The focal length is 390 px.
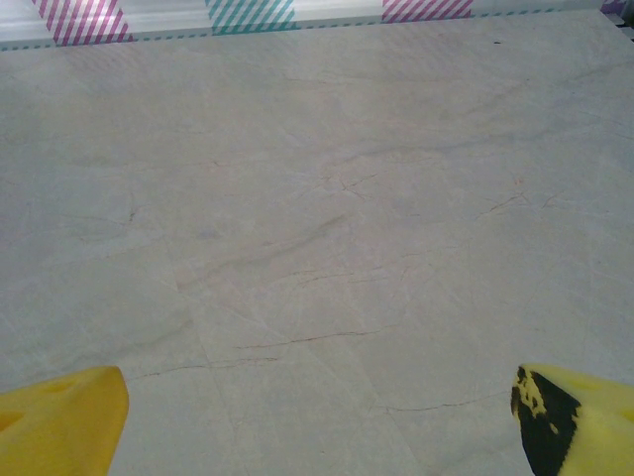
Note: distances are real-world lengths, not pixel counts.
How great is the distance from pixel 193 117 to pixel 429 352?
0.765ft

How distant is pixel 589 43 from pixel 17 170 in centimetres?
44.9

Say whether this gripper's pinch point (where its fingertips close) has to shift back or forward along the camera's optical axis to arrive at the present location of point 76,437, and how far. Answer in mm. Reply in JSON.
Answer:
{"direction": "back", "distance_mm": 18}

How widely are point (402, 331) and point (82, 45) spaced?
453 mm

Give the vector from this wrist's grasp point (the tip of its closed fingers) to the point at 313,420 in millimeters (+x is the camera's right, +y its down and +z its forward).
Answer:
(-1, 35, 58)

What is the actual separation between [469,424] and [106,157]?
0.27 meters

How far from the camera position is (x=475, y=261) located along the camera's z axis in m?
0.19

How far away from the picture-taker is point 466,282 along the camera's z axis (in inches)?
7.26

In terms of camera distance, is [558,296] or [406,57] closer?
[558,296]

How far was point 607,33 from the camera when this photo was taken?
325mm

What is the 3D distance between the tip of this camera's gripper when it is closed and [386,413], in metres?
0.07

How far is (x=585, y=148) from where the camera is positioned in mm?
237

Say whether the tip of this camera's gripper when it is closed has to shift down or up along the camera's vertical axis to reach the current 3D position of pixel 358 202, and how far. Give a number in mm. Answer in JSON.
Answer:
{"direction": "up", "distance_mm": 56}

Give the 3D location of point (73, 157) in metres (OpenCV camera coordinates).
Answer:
(-0.167, -0.058, 0.271)

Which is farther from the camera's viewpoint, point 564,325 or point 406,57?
point 406,57

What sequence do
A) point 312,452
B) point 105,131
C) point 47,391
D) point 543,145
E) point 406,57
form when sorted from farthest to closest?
point 406,57, point 105,131, point 543,145, point 312,452, point 47,391

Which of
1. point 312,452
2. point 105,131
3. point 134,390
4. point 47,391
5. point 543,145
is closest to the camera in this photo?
point 47,391

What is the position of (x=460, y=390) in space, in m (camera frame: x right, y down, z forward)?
(0.059, 0.060, 0.154)

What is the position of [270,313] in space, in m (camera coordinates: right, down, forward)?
(-0.019, 0.035, 0.181)

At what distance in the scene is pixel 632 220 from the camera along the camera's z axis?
0.20 meters

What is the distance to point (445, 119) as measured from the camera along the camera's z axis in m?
0.27

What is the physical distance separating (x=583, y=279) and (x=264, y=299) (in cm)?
15.0

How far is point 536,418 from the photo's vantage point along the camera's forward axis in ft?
0.27

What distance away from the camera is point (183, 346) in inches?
6.87

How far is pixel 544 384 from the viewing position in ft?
0.26

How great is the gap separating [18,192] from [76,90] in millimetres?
126

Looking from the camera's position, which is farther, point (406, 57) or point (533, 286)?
point (406, 57)
